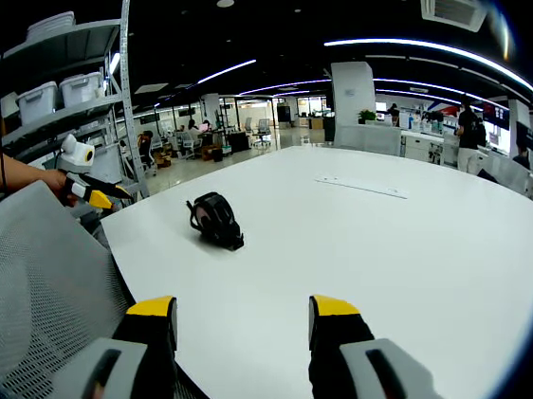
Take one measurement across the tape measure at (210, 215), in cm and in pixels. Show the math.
Real span ≈ 9.8 cm
Opposite edges: (202, 196), (224, 247)
Span in the image = √((224 - 202)² + (247 - 196)²) = 56 px
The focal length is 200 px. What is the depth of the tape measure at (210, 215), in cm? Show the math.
Distance = focal length · real span / span in the image = 200 · 9.8 / 56 = 35.0 cm
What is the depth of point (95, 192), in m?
0.297
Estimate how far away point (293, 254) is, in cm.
30.8
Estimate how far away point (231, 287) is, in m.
0.261
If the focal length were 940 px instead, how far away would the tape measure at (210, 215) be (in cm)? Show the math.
Distance = focal length · real span / span in the image = 940 · 9.8 / 56 = 164.5 cm
